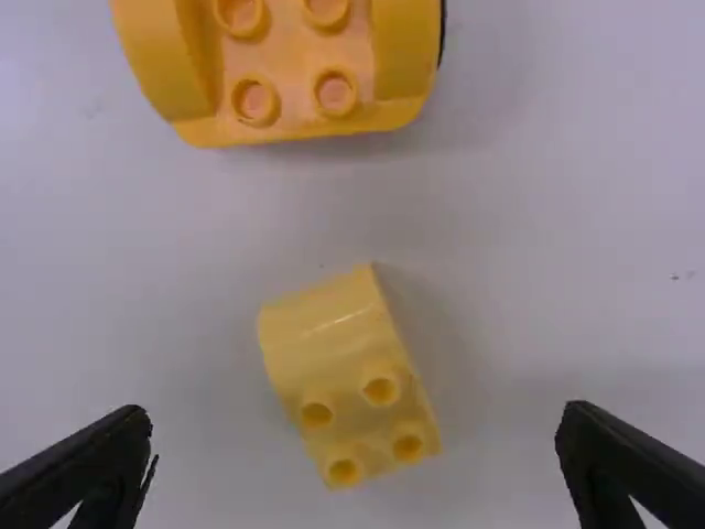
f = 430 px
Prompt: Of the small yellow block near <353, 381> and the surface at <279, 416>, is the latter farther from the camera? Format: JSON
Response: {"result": true}

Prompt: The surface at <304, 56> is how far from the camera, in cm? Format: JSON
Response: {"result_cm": 8.1}

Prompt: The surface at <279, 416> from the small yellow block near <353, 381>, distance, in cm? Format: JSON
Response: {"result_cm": 4.0}

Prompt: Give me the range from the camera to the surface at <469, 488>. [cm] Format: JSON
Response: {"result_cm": 13.1}

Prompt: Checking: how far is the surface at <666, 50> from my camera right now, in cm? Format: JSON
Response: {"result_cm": 10.0}

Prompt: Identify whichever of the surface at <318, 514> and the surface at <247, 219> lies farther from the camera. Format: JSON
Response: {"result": "surface at <318, 514>"}

